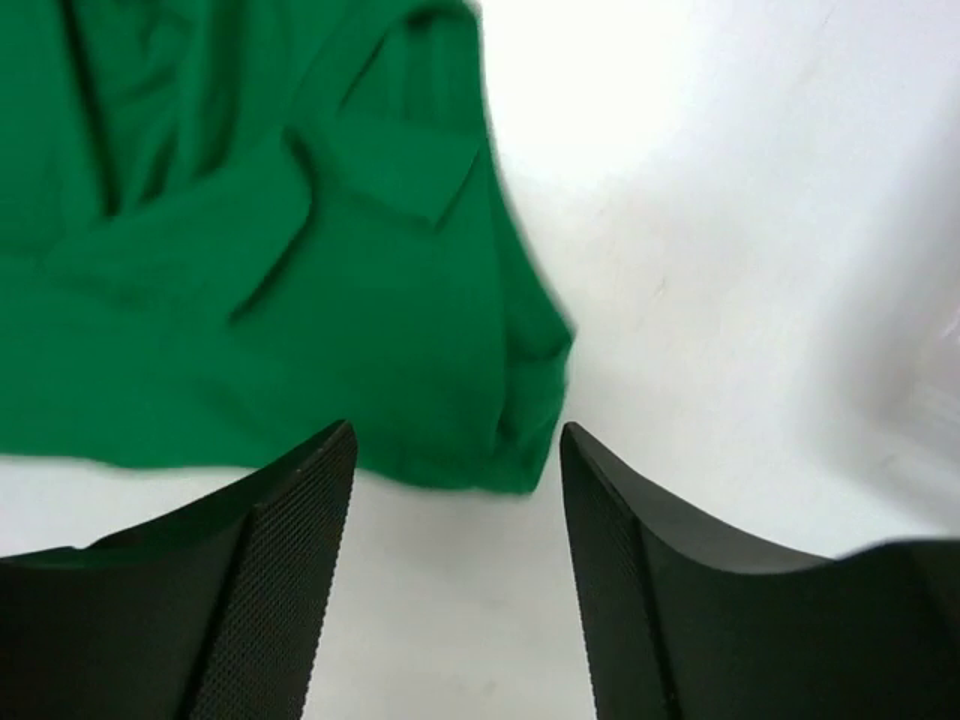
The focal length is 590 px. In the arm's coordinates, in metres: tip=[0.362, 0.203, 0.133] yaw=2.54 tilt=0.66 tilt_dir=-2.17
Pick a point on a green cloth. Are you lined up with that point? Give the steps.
Green cloth: pixel (261, 246)
Going straight down, the gripper lands at: (468, 347)
Gap right in the image ≈ -0.090 m
Gap up in the image ≈ 0.044 m
Image right, in the arm's axes = (cos(yaw), sin(yaw)) = (cos(2.54), sin(2.54)) = (-0.824, 0.566)
Image up, in the arm's axes = (-sin(yaw), cos(yaw)) = (-0.566, -0.824)
Move = gap right × image right + gap up × image up = -0.090 × (-0.824, 0.566) + 0.044 × (-0.566, -0.824) = (0.049, -0.087) m
New position = tip + move = (0.362, 0.203) + (0.049, -0.087) = (0.411, 0.116) m
Distance to move = √(0.049² + (-0.087)²) = 0.100 m
Lined up (within 0.02 m)? 0.100 ≥ 0.02, so no
